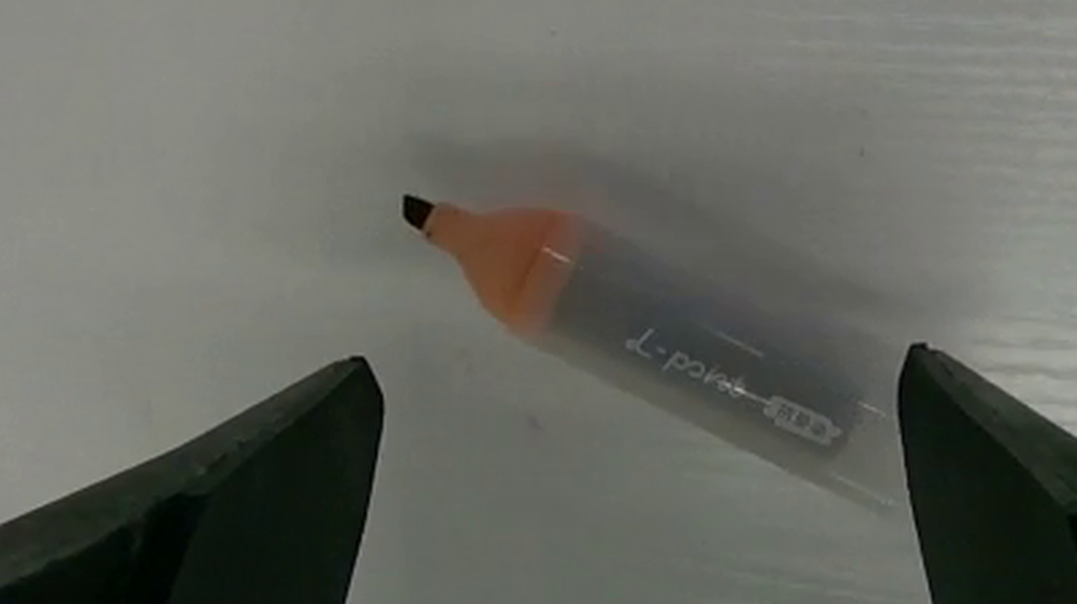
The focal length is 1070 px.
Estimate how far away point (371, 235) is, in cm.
19.5
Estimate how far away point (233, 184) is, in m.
0.195
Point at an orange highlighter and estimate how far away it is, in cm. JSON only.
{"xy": [557, 279], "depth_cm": 18.4}
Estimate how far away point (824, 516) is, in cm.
20.0
